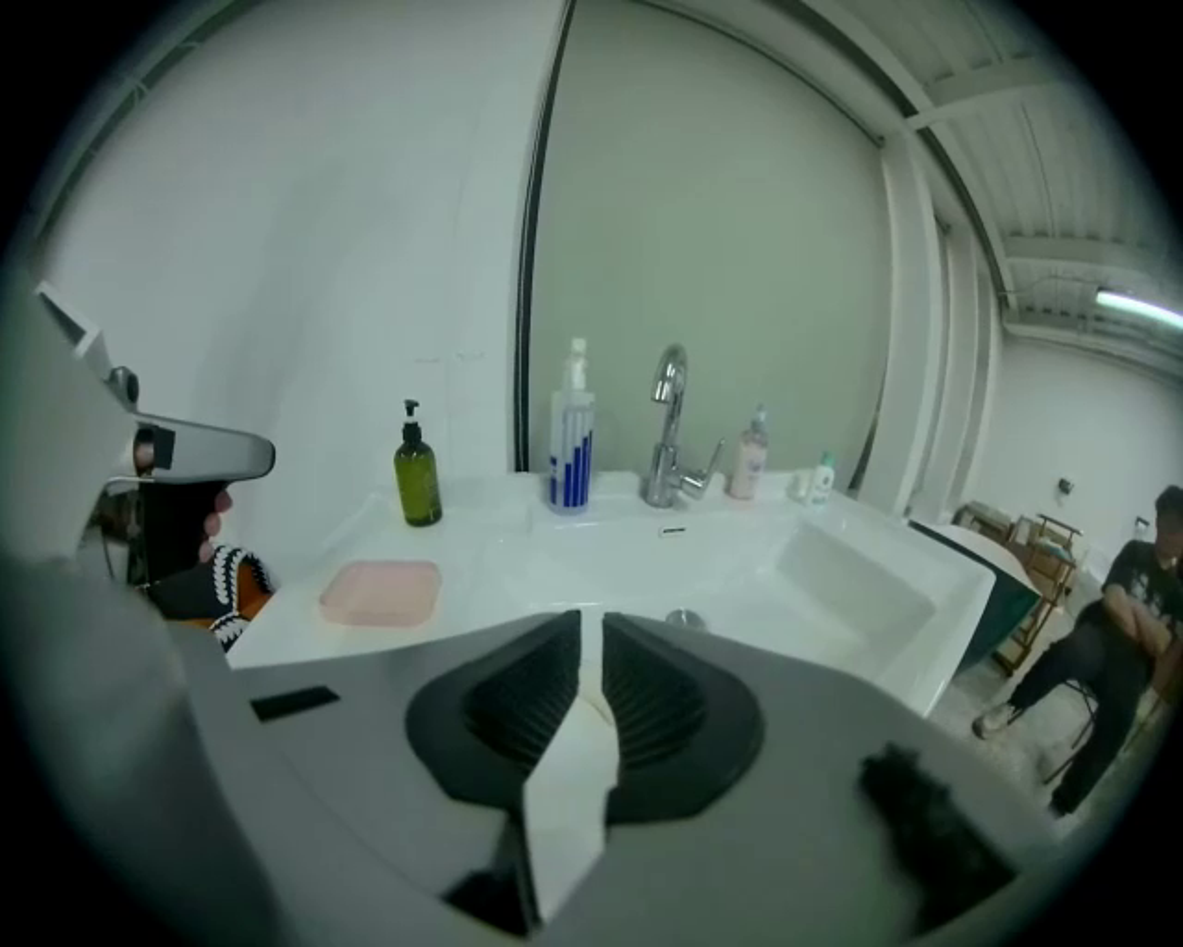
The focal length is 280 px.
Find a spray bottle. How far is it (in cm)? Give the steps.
Position in the image: (573, 444)
Endpoints: (566, 515), (577, 337)
Apparent span = √((577 − 566)² + (515 − 337)²) = 178 px
Real span ≈ 24.8 cm
Depth = focal length × real span ÷ apparent span = 280 × 24.8 ÷ 178 = 39.0 cm
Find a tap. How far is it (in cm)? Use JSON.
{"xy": [668, 430], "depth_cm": 43.6}
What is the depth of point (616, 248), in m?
0.53
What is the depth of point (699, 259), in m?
0.58
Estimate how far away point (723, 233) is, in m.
0.57
